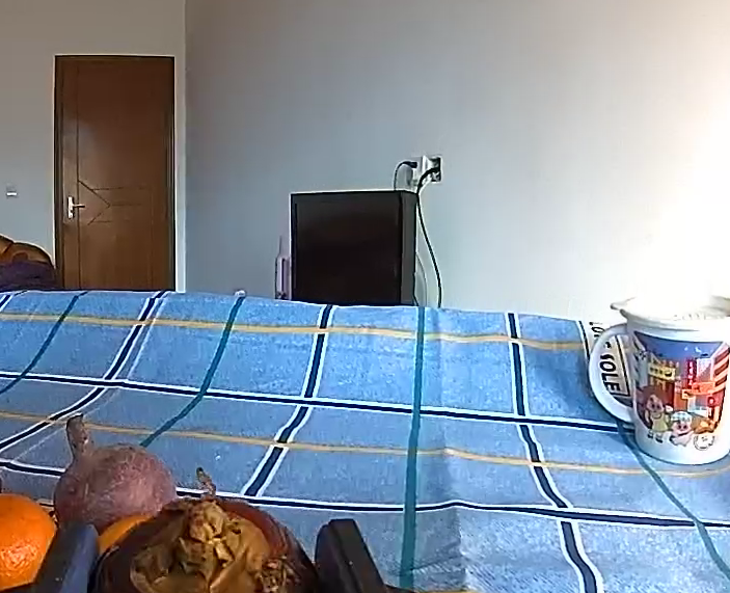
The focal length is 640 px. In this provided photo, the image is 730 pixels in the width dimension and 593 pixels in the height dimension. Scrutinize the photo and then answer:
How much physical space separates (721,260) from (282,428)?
1.034 metres

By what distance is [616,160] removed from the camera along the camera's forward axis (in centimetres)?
130.9

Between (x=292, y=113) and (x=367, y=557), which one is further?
(x=292, y=113)

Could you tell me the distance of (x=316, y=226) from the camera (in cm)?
220.1

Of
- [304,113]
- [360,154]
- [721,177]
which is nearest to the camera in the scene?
[721,177]

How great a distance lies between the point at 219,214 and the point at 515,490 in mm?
3654

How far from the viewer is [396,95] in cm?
205.5

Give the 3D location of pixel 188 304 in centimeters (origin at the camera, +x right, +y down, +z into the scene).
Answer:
(-15.2, 0.6, 53.7)

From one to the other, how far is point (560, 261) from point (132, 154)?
368.6cm

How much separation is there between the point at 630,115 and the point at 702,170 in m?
0.215

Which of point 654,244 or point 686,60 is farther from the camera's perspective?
point 654,244

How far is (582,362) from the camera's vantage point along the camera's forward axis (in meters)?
0.486

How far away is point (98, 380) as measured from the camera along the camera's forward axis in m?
0.457

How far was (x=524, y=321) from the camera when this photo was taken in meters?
0.517

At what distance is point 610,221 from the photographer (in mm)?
1336

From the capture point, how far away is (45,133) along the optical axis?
156.17 inches

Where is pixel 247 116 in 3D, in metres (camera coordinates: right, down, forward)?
(-0.592, -0.971, 3.306)

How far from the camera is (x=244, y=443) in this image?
369mm

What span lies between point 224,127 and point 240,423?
3.514 metres

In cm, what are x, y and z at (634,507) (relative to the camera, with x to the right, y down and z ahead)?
(14.6, 10.2, 30.0)

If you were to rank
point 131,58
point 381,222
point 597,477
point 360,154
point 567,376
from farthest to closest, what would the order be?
1. point 131,58
2. point 360,154
3. point 381,222
4. point 567,376
5. point 597,477

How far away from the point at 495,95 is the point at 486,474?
146.7 centimetres

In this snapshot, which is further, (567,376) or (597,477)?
(567,376)
